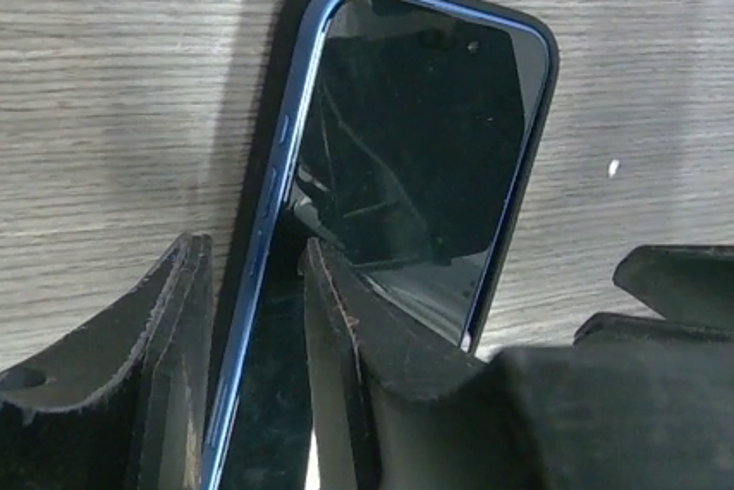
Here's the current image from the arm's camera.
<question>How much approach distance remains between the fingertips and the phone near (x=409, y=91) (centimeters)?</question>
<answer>~3.3 cm.</answer>
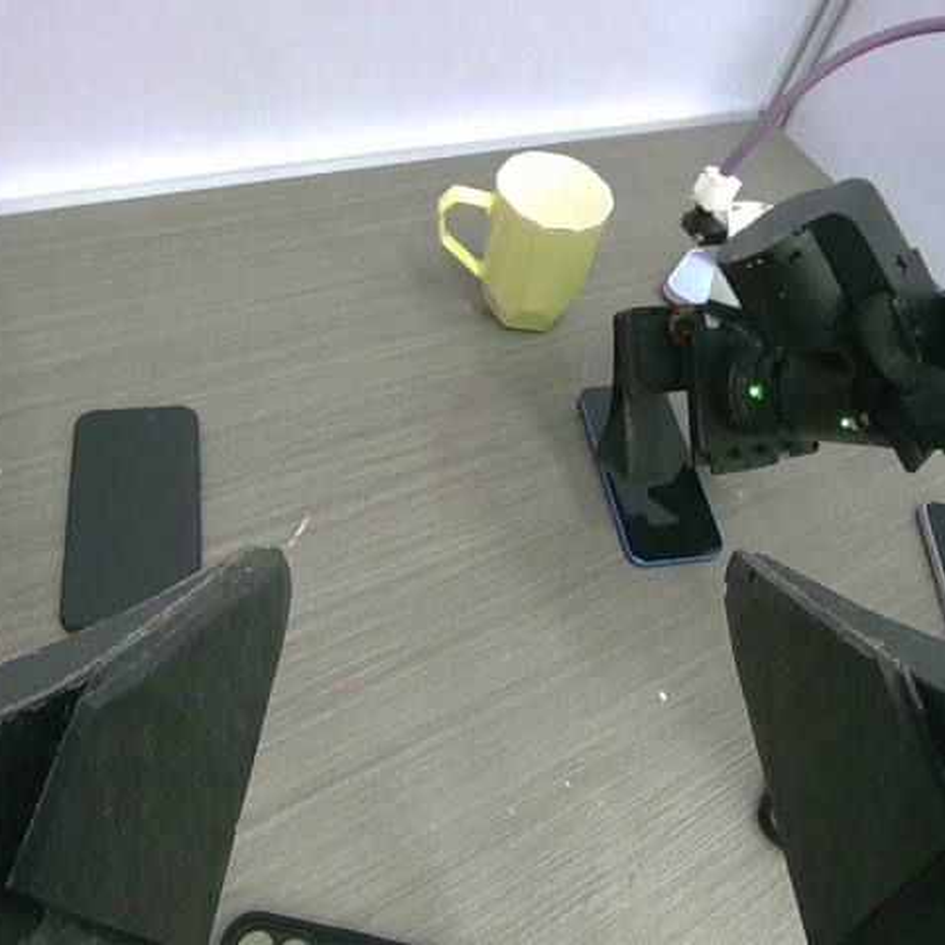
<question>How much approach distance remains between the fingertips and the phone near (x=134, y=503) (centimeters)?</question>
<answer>~19.4 cm.</answer>
